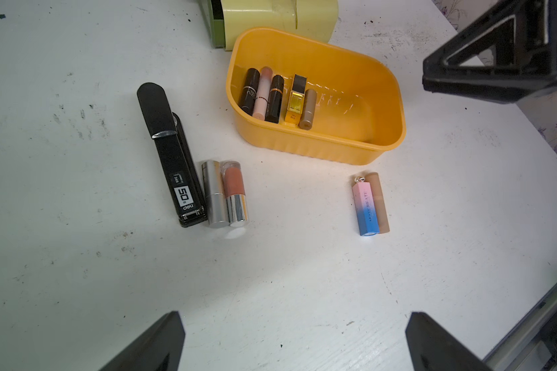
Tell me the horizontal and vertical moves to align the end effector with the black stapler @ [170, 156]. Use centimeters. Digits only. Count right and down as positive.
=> -14, -2
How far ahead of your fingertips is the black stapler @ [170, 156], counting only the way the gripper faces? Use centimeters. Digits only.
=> 17
